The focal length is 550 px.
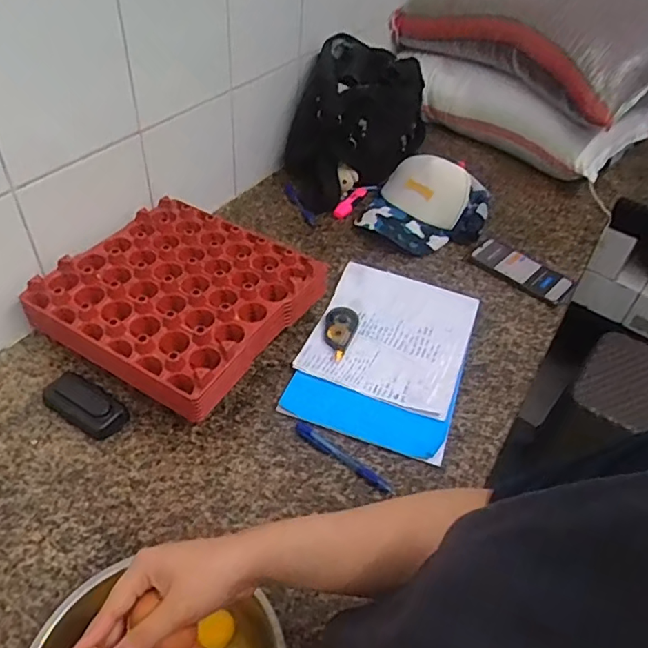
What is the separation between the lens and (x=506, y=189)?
1143mm

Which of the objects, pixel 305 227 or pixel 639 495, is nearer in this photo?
pixel 639 495

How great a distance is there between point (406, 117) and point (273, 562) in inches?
34.60

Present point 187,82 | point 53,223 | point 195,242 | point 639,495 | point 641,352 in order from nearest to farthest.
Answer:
point 639,495 < point 195,242 < point 187,82 < point 53,223 < point 641,352

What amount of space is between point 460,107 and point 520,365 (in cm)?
77.6

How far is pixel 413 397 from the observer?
715mm

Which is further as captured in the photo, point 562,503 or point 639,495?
point 562,503

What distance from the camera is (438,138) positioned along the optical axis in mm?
1287

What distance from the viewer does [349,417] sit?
2.258ft

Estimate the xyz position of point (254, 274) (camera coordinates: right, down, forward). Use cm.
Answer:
(-9.6, -6.8, 75.5)

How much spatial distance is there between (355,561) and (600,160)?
1.121 meters

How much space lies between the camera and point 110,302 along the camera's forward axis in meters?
0.693

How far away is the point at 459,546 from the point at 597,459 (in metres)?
1.114

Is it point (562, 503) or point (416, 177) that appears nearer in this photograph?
point (562, 503)

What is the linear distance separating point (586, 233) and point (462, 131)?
0.420 meters

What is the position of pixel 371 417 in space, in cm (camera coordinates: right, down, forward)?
(6.0, 11.8, 69.3)

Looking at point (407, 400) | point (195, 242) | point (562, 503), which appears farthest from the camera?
point (195, 242)

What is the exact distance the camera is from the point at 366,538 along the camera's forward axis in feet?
1.375

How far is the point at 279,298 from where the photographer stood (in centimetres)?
73.6

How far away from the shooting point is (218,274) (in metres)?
0.726

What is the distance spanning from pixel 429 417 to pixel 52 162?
2.594 feet

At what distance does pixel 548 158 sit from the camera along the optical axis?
1.127m

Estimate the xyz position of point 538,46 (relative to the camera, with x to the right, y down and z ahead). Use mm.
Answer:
(418, -542, 1069)
